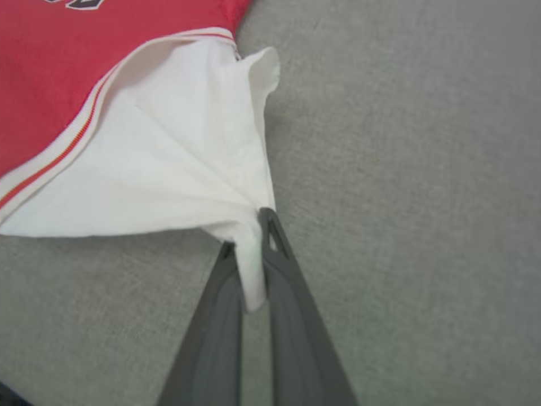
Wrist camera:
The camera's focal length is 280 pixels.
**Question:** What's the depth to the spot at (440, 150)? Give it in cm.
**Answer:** The range from the camera to the spot at (440, 150) is 17.4 cm.

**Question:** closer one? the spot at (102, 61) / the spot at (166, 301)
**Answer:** The spot at (102, 61) and the spot at (166, 301) differ in depth, and the closer of them is the spot at (166, 301).

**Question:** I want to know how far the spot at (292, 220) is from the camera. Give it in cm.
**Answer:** Along the camera's viewing axis, the spot at (292, 220) is 14.3 cm out.

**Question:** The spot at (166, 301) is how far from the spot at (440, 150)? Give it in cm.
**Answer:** The spot at (440, 150) and the spot at (166, 301) sit about 18.0 cm from each other.

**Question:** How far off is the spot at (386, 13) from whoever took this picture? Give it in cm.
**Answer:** The depth at the spot at (386, 13) is 21.0 cm.

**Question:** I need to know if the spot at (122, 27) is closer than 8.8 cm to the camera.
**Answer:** No

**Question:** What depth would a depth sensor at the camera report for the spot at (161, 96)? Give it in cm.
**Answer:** The spot at (161, 96) sits 15.1 cm from the camera.

